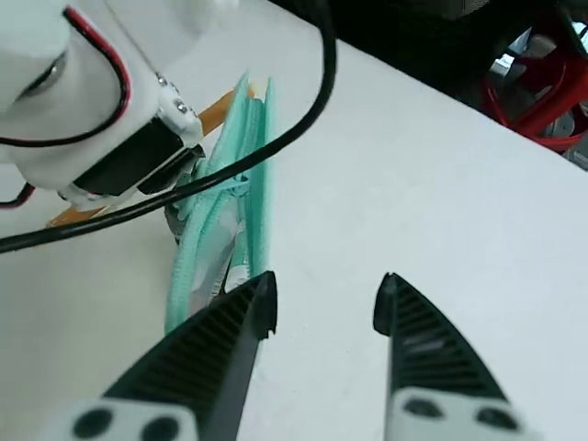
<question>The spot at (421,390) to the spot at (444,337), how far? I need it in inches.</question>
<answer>0.9 inches</answer>
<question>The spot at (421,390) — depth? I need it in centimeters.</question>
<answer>8.2 centimeters</answer>
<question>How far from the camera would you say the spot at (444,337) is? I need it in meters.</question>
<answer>0.100 meters</answer>
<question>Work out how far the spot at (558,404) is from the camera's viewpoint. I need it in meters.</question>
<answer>0.376 meters</answer>
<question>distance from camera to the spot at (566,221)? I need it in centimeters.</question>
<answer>44.3 centimeters</answer>
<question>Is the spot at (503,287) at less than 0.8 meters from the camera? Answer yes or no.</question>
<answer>Yes</answer>
